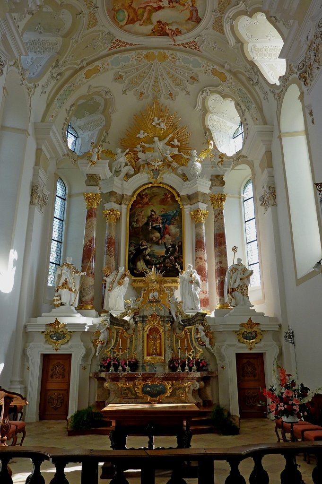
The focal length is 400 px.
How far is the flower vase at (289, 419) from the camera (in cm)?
650.8
